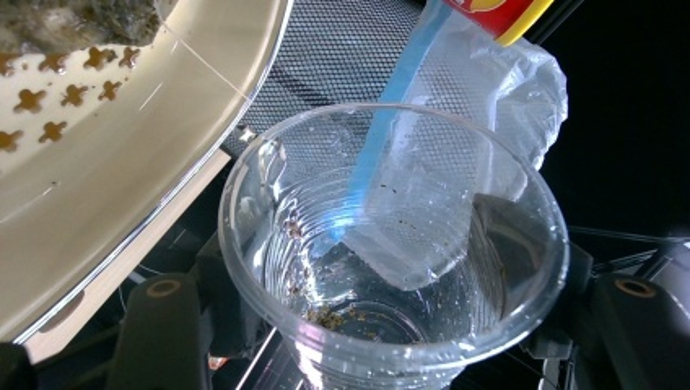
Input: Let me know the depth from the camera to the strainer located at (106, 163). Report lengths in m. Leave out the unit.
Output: 0.106
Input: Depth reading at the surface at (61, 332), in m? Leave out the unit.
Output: 0.342
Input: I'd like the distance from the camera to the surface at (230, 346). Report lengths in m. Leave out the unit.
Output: 0.076
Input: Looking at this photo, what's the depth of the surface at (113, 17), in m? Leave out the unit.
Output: 0.082
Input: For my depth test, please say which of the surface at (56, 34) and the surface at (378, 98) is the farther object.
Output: surface at (378, 98)
